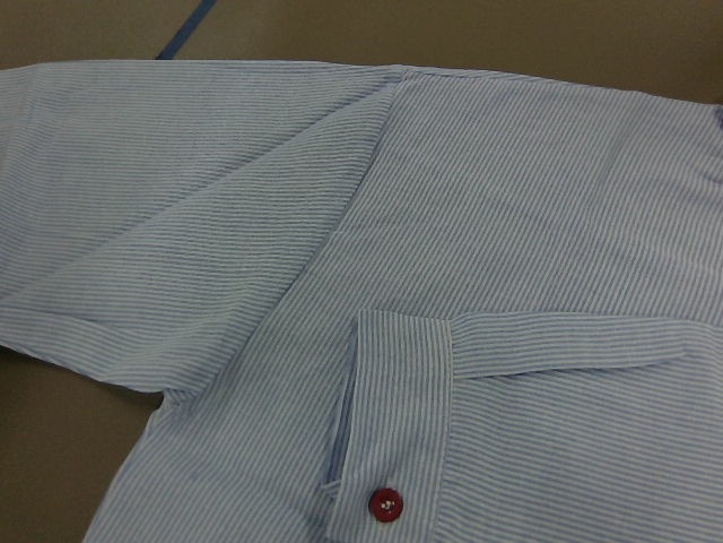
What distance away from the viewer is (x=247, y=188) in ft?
0.947

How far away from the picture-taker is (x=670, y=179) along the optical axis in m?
0.269

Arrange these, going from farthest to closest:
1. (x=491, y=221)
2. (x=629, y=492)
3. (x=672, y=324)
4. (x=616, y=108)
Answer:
(x=616, y=108) → (x=491, y=221) → (x=672, y=324) → (x=629, y=492)

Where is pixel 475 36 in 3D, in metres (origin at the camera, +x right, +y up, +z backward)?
(0.069, 0.144, -0.322)

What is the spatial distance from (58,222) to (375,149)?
182 millimetres

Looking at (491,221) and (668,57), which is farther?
(668,57)

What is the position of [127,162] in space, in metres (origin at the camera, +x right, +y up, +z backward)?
(-0.137, 0.062, -0.304)

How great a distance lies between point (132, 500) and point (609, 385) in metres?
0.215

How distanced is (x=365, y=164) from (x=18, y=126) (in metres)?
0.215

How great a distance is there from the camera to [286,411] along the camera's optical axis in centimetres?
23.9

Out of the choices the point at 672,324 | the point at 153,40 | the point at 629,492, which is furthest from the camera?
the point at 153,40

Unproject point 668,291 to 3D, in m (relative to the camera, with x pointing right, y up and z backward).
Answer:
(0.144, -0.010, -0.247)

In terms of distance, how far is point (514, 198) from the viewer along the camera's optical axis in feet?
0.896

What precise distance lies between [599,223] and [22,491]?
0.302m

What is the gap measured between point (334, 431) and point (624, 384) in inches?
5.13

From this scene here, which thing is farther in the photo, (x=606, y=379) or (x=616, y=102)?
(x=616, y=102)

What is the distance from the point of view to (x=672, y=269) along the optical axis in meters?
0.251

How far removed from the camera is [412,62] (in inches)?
12.53

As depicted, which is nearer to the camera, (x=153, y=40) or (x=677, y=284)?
(x=677, y=284)

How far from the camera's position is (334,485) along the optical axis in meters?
0.222

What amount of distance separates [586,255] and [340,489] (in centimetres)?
16.0

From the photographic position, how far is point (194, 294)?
26.7 centimetres

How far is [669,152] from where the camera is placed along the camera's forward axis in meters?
0.279
